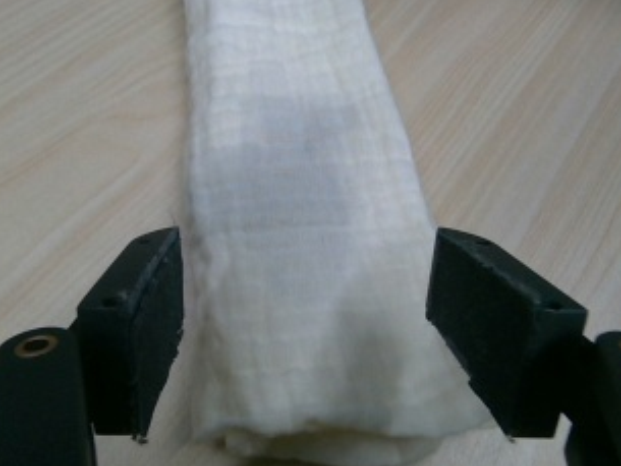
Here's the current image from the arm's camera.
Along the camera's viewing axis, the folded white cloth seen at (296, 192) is 15.1 centimeters out.
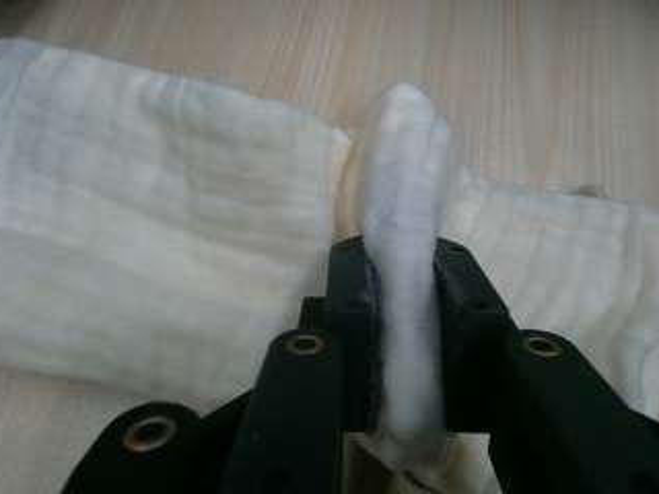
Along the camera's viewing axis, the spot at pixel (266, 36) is 15.0 centimeters out.
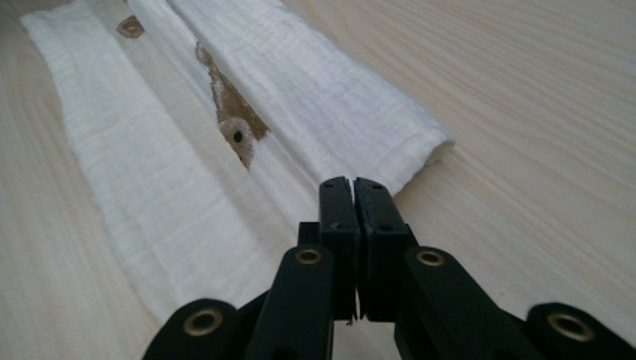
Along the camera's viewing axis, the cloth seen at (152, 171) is 17.6 centimeters out.
